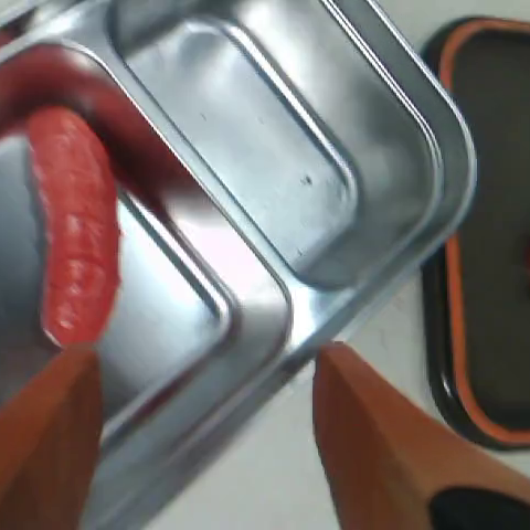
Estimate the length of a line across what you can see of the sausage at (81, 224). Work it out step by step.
Real span ≈ 2.6 cm
Edge pixels: (47, 227), (117, 222)
Span in pixels = √((117 − 47)² + (227 − 222)²) = 70 px
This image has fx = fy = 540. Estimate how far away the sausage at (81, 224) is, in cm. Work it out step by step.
Depth = focal length × real span / span in pixels = 540 × 2.6 / 70 = 20.1 cm
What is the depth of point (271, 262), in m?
0.188
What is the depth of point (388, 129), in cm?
22.8
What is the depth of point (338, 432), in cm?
10.0
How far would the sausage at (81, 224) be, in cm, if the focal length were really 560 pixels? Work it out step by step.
Depth = focal length × real span / span in pixels = 560 × 2.6 / 70 = 20.8 cm
